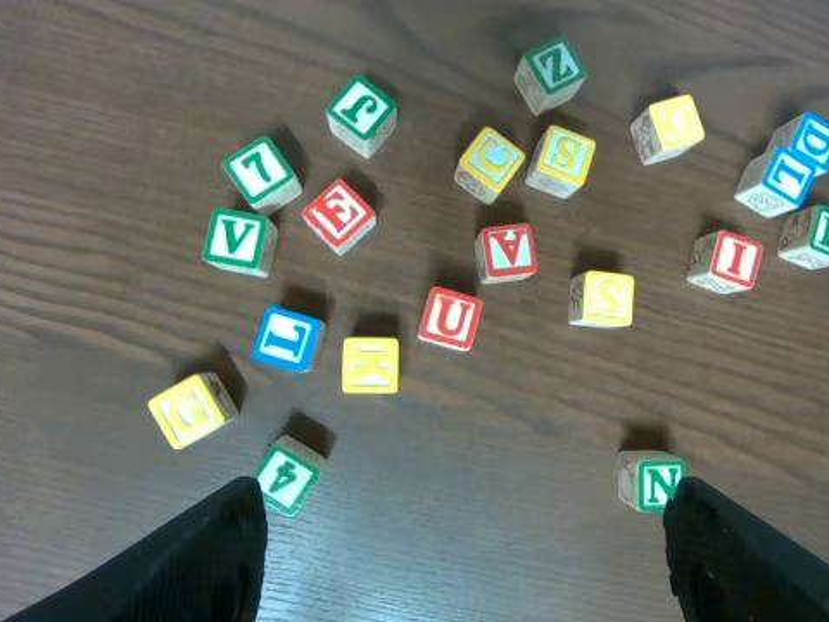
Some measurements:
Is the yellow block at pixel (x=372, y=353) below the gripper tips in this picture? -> No.
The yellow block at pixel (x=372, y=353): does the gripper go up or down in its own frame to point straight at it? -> Down.
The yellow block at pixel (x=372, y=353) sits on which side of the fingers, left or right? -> Left.
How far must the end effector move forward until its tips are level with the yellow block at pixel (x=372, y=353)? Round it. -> 0.20 m.
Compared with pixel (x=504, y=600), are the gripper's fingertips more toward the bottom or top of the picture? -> Top.
